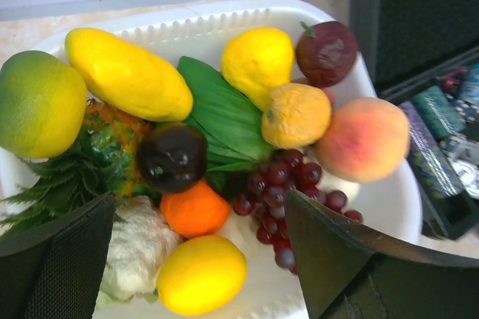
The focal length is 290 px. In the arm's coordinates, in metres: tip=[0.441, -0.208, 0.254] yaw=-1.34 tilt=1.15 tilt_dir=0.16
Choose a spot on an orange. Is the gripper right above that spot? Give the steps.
Orange: at (195, 209)
Where the gripper would land: (178, 217)
Error right in the picture ≈ 0.016 m
Error up in the picture ≈ 0.007 m
Picture right, in the arm's axes = (cos(yaw), sin(yaw)) = (cos(-1.34), sin(-1.34)) = (0.229, -0.973)
Picture up, in the arm's axes = (-sin(yaw), cos(yaw)) = (0.973, 0.229)
Move = error right × picture right + error up × picture up = 0.016 × (0.229, -0.973) + 0.007 × (0.973, 0.229) = (0.010, -0.014) m
Target = tip + move = (0.441, -0.208) + (0.010, -0.014) = (0.451, -0.222) m
Distance to move = √(0.010² + (-0.014)²) = 0.017 m
Lined up (within 0.02 m)? 0.017 < 0.02, so yes
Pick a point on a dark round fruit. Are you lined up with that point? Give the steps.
Dark round fruit: at (309, 172)
Where the gripper would land: (178, 217)
Error right in the picture ≈ 0.107 m
Error up in the picture ≈ 0.035 m
Picture right, in the arm's axes = (cos(yaw), sin(yaw)) = (cos(-1.34), sin(-1.34)) = (0.229, -0.973)
Picture up, in the arm's axes = (-sin(yaw), cos(yaw)) = (0.973, 0.229)
Move = error right × picture right + error up × picture up = 0.107 × (0.229, -0.973) + 0.035 × (0.973, 0.229) = (0.059, -0.096) m
Target = tip + move = (0.441, -0.208) + (0.059, -0.096) = (0.500, -0.304) m
Distance to move = √(0.059² + (-0.096)²) = 0.113 m
Lined up (within 0.02 m)? 0.113 ≥ 0.02, so no
